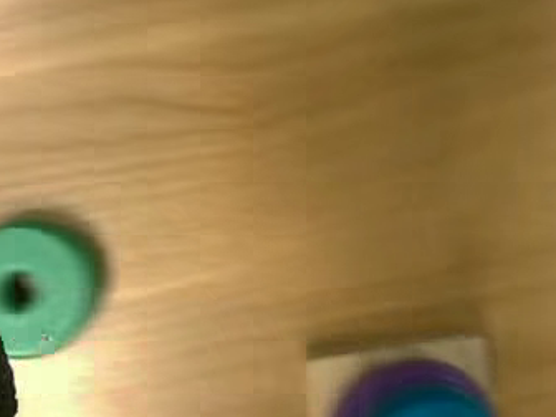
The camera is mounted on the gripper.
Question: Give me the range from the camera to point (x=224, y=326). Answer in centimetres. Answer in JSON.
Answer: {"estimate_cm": 30.2}

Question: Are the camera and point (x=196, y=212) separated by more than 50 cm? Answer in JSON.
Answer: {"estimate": false}

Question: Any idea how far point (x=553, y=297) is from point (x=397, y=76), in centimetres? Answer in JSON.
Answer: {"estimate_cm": 13.4}

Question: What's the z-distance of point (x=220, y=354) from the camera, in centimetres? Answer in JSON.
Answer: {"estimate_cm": 30.2}

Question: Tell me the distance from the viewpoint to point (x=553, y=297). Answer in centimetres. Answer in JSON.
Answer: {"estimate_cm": 31.9}

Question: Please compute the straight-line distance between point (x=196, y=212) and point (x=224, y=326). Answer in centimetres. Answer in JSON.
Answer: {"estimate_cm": 5.4}

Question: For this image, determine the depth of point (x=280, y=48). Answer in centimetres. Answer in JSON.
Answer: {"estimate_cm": 29.5}

